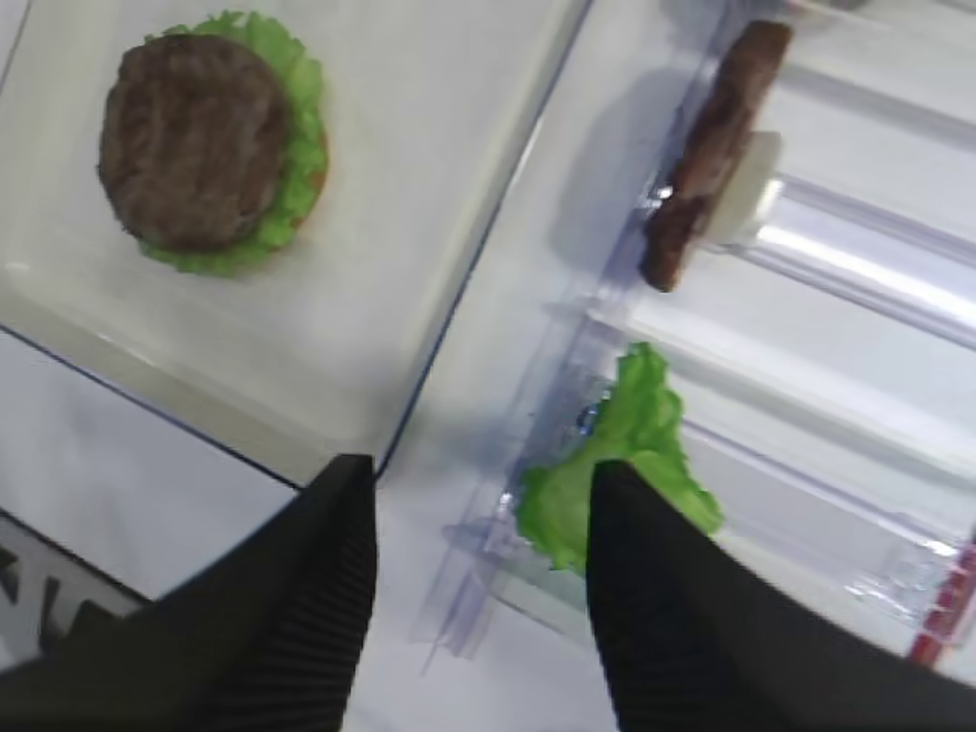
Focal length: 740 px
Along the gripper's pointing direction, the patty near (199,115) lies ahead of the fingertips by 22.2 cm.
To bring the jaws onto the patty near (199,115) vertically in the wrist view, the gripper should travel 4.1 cm up.
The lateral move that lines the hand up with the patty near (199,115) is 12.0 cm to the left.
